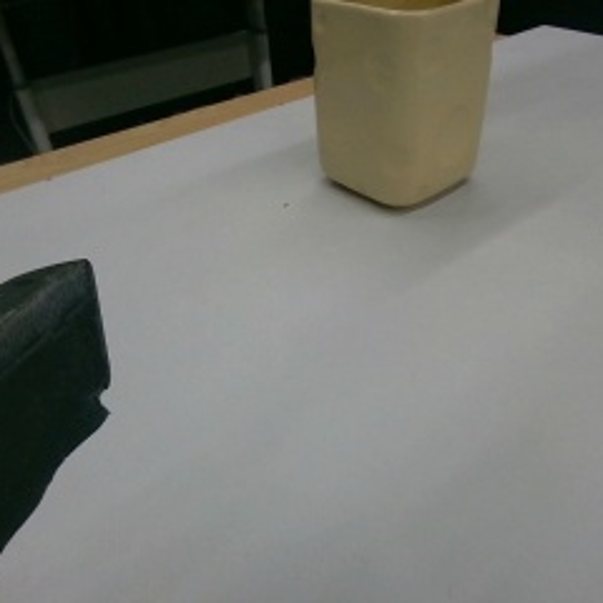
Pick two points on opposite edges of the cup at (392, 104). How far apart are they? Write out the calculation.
Real size ≈ 10.0 cm
Edge pixels: (315, 104), (486, 104)
Size in pixels = 486 − 315 = 171 px
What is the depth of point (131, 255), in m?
0.304
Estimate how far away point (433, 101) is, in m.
0.289
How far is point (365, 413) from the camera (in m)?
0.214
